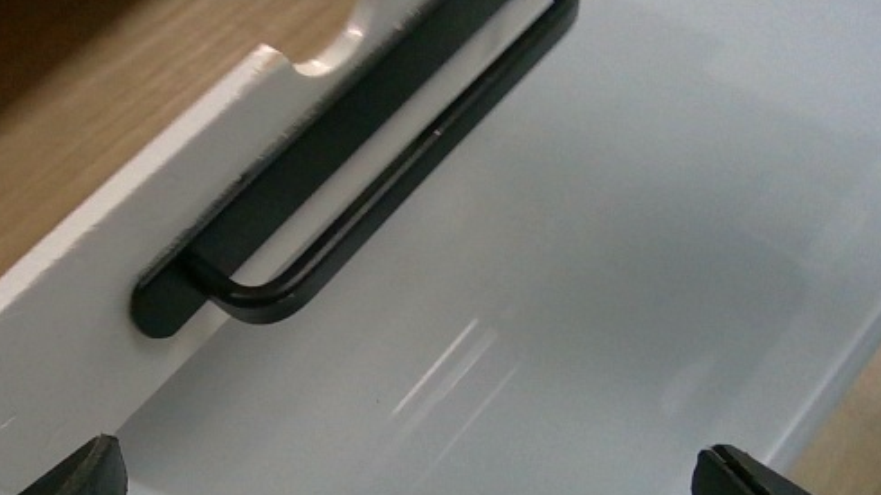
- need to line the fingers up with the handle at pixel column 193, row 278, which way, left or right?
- Left
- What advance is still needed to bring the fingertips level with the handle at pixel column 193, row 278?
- Roughly 10.5 centimeters
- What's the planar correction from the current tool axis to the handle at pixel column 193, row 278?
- Left: 5.0 centimeters and down: 2.4 centimeters
